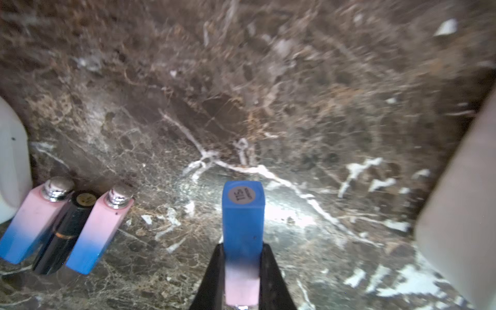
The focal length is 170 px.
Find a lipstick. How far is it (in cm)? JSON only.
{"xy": [71, 218], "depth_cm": 13.1}
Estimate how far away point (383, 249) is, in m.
0.172
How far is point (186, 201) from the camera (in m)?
0.150
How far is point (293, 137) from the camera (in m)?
0.136
